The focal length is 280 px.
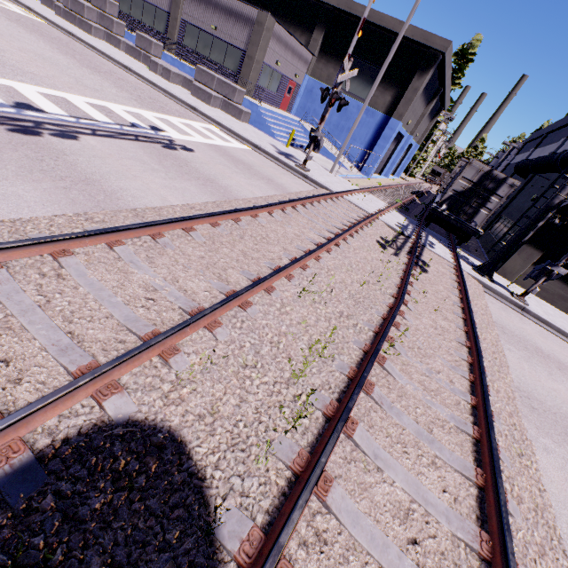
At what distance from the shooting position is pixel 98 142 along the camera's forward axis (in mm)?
7789

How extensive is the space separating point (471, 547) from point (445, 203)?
52.3ft

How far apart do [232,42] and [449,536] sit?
2816cm

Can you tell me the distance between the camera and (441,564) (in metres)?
2.83

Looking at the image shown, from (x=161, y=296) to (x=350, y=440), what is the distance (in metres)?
3.16

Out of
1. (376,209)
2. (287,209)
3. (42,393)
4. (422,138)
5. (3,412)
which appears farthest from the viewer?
(422,138)

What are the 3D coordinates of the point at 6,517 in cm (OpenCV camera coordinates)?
(-184, 156, 189)

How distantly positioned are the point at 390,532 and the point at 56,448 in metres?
3.19

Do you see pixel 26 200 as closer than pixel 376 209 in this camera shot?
Yes

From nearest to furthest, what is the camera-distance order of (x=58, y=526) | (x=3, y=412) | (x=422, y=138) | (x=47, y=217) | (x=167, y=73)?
(x=58, y=526) < (x=3, y=412) < (x=47, y=217) < (x=167, y=73) < (x=422, y=138)

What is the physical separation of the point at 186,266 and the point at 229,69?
23.8 meters

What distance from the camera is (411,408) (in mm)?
4457

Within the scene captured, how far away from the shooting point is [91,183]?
19.7 ft

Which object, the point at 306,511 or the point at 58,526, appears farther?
the point at 306,511

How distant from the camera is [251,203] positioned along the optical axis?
8664 mm

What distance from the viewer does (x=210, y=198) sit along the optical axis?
7988 mm

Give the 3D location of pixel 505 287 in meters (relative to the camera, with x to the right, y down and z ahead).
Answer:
(10.73, 0.15, 13.77)

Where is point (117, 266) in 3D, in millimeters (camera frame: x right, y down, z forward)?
(-2426, -252, 4141)

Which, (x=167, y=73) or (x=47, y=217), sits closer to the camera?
(x=47, y=217)

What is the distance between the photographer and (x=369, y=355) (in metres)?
4.92

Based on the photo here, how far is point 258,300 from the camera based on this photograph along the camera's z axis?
492cm

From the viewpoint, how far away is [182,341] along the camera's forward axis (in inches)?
141

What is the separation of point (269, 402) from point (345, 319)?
9.30 ft
